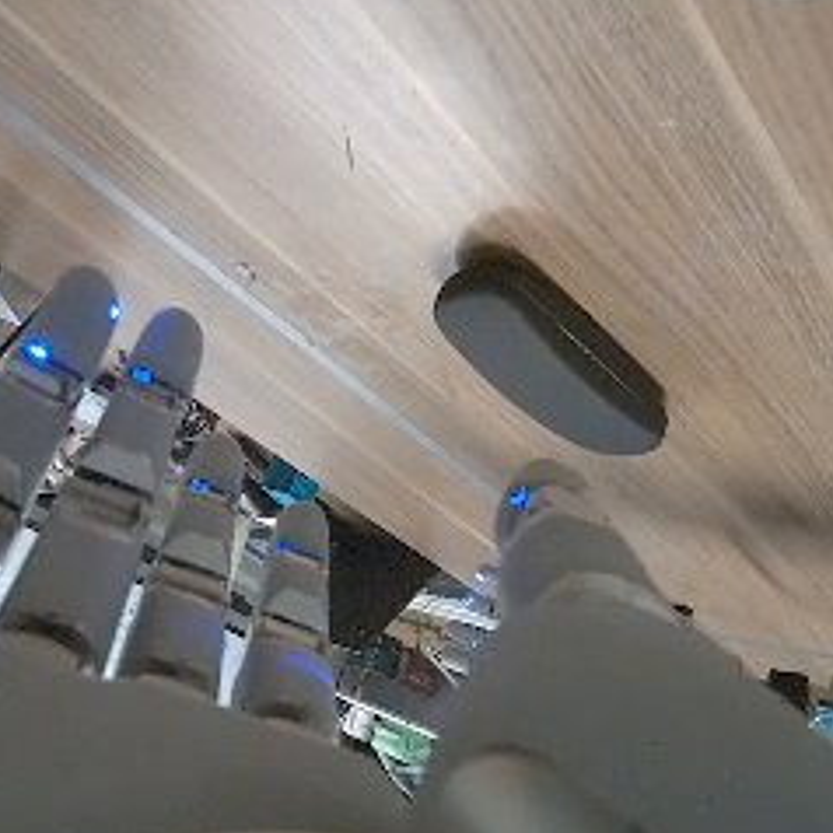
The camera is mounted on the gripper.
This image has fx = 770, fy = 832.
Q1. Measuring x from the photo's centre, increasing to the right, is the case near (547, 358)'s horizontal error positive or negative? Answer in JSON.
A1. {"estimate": "positive"}

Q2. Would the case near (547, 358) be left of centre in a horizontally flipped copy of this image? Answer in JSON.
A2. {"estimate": "yes"}

